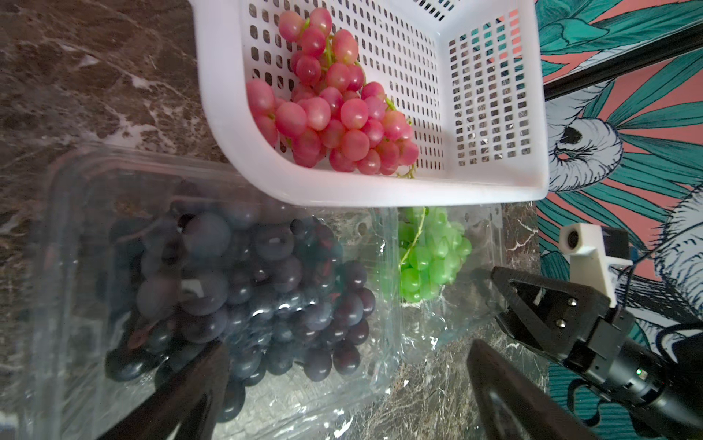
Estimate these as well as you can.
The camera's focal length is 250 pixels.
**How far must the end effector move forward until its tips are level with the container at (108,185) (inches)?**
That'd be 2.7 in.

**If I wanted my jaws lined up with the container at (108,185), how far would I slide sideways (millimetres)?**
134 mm left, roughly.

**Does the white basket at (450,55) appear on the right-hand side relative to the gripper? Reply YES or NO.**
YES.

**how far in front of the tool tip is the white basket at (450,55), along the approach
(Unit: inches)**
12.9 in forward.

